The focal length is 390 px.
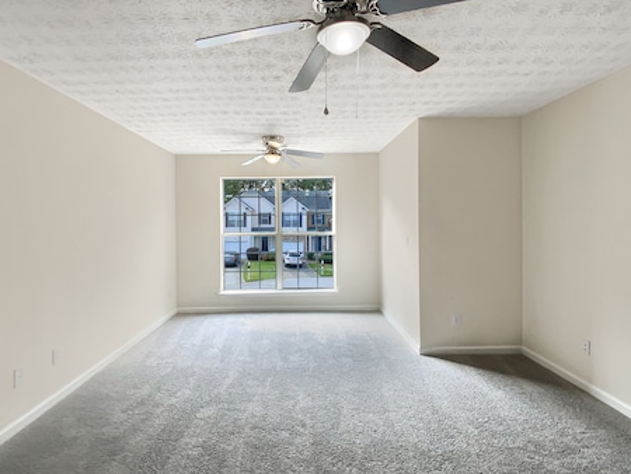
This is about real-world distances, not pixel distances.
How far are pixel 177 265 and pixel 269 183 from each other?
192cm

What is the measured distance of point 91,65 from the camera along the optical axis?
95.5 inches

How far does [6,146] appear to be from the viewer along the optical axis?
2.37 m

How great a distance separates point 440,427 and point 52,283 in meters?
2.96

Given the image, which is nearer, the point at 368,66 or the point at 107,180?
the point at 368,66

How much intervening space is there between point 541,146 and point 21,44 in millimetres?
4133

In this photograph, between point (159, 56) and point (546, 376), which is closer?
point (159, 56)

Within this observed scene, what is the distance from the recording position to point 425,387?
130 inches

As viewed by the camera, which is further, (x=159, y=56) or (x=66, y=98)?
(x=66, y=98)

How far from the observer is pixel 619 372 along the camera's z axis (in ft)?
9.58

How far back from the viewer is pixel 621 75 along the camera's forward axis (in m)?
2.77

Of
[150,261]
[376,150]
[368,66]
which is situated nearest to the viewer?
[368,66]

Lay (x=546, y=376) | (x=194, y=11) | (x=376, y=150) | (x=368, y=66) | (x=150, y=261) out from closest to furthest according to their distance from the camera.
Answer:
(x=194, y=11) → (x=368, y=66) → (x=546, y=376) → (x=150, y=261) → (x=376, y=150)

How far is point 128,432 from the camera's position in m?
2.54

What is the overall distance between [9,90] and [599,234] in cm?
429

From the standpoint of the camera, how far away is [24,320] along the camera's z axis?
256cm

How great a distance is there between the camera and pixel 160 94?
3031 mm

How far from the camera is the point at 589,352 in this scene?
3.22 meters

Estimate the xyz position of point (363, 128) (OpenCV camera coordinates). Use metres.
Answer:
(0.54, -1.24, 4.38)

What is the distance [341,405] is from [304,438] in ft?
1.71

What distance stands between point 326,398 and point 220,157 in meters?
4.05

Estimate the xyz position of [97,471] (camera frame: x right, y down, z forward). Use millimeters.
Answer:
(-1199, 1280, 2128)

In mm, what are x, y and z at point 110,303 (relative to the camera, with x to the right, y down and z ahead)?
(-2036, 650, 3773)
